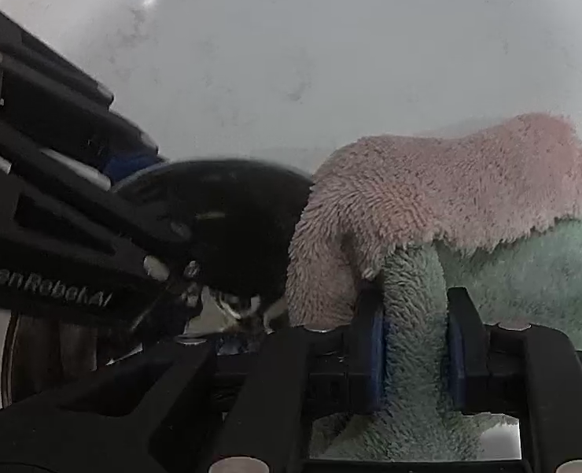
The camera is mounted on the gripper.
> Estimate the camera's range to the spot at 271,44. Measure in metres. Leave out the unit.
0.287
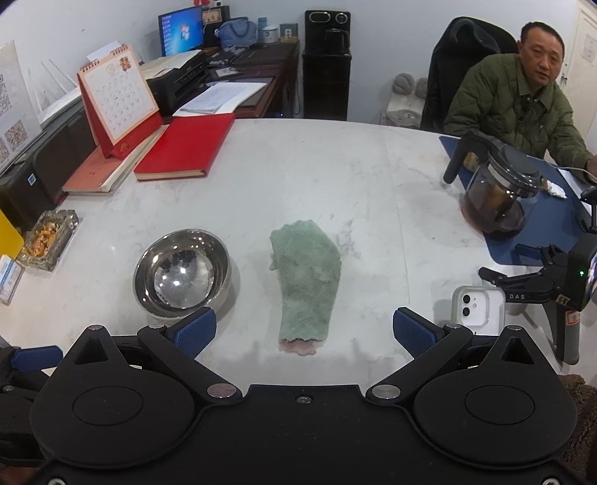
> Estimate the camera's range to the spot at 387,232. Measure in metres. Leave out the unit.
0.421
